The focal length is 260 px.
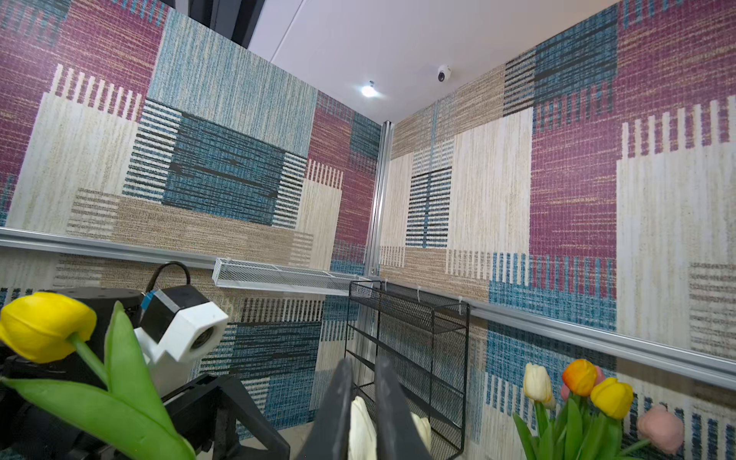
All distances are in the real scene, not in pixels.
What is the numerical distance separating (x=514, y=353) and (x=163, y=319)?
0.61m

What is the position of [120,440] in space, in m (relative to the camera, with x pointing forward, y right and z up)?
(0.147, -0.138, -0.114)

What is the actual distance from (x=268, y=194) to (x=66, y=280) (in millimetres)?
432

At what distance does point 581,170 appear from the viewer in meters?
0.48

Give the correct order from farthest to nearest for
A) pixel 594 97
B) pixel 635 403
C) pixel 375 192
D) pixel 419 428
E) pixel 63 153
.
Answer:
1. pixel 375 192
2. pixel 63 153
3. pixel 594 97
4. pixel 635 403
5. pixel 419 428

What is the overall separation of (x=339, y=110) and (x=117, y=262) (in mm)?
705

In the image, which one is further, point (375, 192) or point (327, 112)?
point (375, 192)

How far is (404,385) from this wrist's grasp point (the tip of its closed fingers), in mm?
747

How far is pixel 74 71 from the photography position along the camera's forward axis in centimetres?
51.9

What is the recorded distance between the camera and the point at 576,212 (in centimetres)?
48.0

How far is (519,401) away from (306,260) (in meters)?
0.61

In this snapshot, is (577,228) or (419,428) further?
(577,228)

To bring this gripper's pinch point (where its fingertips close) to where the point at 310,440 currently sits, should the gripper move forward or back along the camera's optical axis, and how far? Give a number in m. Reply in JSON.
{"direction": "back", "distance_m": 0.034}

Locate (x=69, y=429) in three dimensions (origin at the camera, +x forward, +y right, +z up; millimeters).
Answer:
(173, -198, -127)

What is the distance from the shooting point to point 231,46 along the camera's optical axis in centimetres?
68.5

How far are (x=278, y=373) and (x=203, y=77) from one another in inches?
30.34

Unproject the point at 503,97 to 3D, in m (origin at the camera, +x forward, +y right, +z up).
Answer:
(0.624, 0.336, 0.291)

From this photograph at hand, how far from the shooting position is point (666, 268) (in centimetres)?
38.7

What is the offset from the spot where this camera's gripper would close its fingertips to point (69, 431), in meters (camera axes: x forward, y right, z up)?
(0.078, -0.196, -0.078)

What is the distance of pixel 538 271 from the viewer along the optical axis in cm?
52.0

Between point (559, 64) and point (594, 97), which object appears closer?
point (594, 97)

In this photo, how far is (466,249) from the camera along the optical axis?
0.65 m

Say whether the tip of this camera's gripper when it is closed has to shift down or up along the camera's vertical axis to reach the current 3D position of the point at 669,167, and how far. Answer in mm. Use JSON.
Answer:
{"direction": "up", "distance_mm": 136}

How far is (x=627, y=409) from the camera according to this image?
32.2cm

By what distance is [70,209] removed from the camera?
51.5cm

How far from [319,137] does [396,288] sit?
50.6cm

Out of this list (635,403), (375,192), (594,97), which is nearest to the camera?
(635,403)
